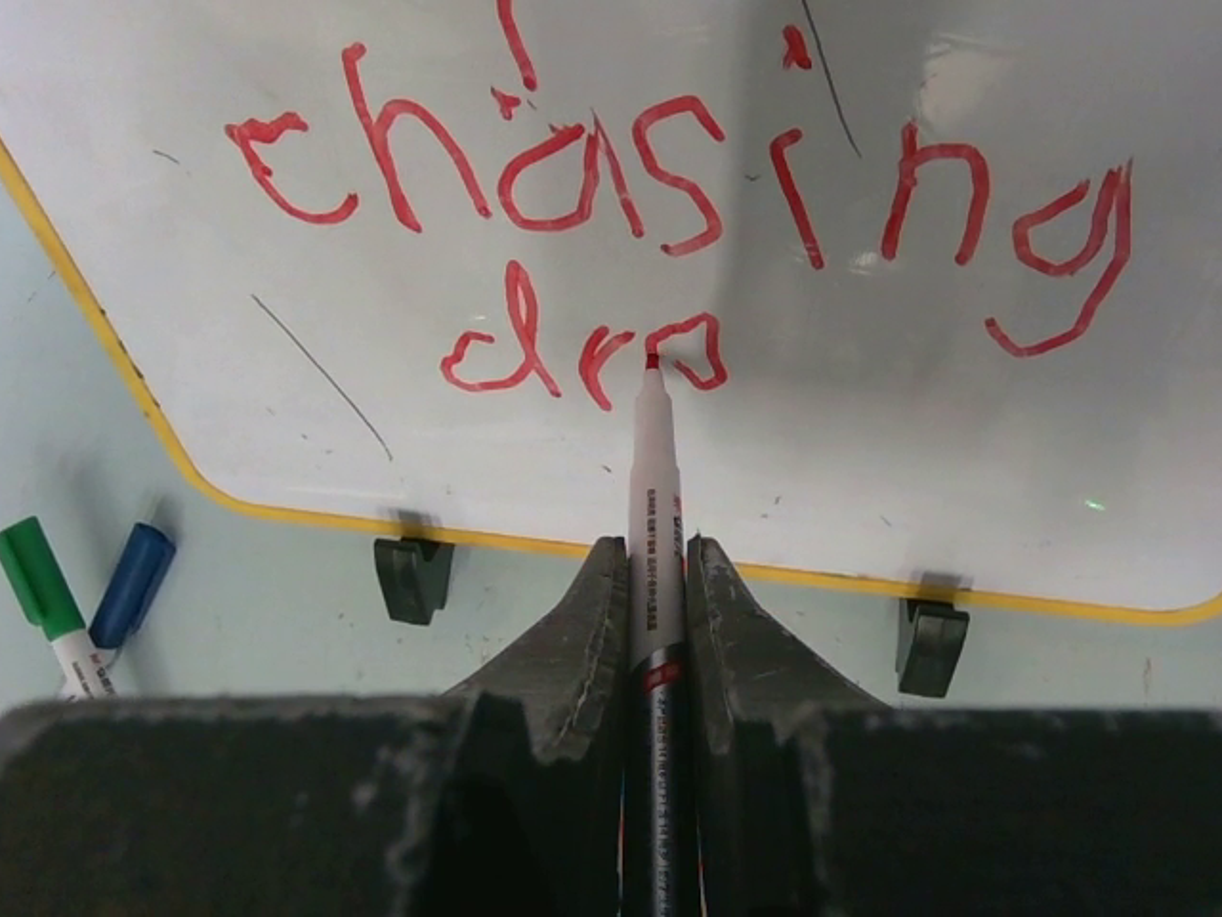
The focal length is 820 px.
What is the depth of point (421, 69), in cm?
15.3
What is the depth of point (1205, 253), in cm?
15.2
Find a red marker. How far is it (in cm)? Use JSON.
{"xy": [648, 480], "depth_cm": 15.4}
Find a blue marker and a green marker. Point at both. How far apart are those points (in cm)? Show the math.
Blue marker: pixel (134, 583), depth ~ 27.0 cm
Green marker: pixel (44, 595), depth ~ 25.9 cm
Offset across the image ~ 2.2 cm
Depth offset = 27.0 - 25.9 = 1.1 cm
Total distance = sqrt(offset across the image**2 + depth offset**2) = sqrt(2.2**2 + 1.1**2) = 2.5 cm
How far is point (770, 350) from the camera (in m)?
0.185
